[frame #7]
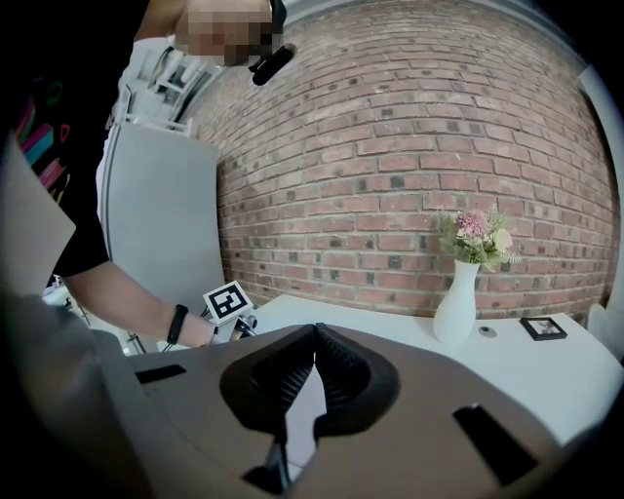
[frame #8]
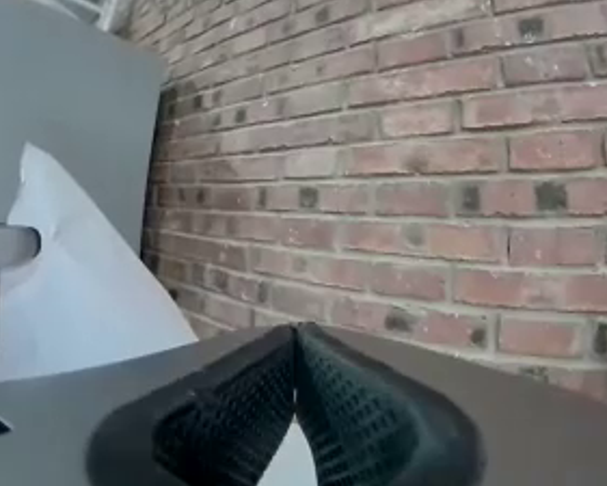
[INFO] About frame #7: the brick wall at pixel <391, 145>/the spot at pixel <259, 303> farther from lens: the spot at pixel <259, 303>
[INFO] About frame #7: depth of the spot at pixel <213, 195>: 0.65 m
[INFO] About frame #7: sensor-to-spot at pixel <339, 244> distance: 0.49 m
